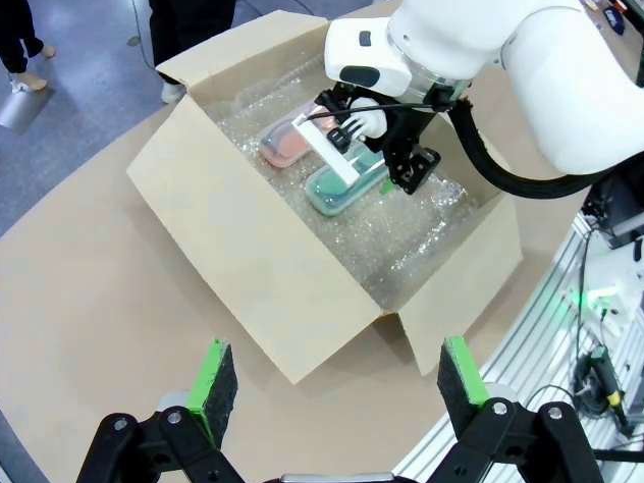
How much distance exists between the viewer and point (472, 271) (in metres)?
0.42

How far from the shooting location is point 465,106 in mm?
315

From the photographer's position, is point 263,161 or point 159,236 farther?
point 263,161

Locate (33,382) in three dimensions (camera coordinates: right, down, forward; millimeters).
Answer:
(-372, 180, 345)

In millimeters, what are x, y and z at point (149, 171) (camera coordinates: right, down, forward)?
(-213, -87, 418)

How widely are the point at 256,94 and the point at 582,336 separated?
0.85 m

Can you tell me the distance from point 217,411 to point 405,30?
267 mm

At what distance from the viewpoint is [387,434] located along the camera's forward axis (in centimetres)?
41.9

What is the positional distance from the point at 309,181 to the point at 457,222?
218 millimetres

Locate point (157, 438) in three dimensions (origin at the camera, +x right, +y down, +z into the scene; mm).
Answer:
(-45, 53, 83)

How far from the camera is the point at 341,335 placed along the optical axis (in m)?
0.37

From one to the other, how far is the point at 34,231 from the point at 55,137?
135.7cm

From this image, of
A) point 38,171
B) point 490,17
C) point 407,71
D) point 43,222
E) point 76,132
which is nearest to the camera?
point 490,17

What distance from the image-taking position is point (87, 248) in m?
0.42

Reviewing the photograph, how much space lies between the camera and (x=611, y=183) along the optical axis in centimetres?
180.7

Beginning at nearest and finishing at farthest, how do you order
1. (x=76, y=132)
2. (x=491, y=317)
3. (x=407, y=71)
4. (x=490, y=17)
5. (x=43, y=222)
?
(x=490, y=17) → (x=407, y=71) → (x=43, y=222) → (x=491, y=317) → (x=76, y=132)

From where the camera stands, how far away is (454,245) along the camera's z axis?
16.72 inches

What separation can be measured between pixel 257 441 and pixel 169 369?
0.14 meters

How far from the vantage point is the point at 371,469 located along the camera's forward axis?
40.1 centimetres

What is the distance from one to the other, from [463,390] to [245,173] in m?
0.34

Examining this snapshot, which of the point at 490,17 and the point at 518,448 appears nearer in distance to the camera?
the point at 518,448

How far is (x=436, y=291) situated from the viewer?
38.8 centimetres

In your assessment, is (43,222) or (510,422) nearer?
(510,422)
